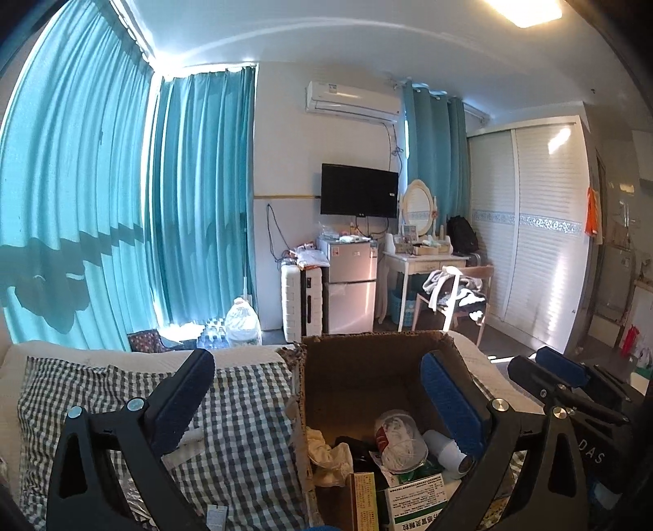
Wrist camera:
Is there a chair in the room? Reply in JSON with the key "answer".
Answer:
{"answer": "yes"}
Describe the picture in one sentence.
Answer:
A wide-angle view of a bright bedroom with teal curtains, a small fridge, a vanity table and a sliding wardrobe, with black gripper jaws over a bed that has an open cardboard box of items on it.
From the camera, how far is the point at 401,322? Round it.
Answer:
7 ft
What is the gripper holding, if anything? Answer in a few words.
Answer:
Nothing; the jaws look empty.
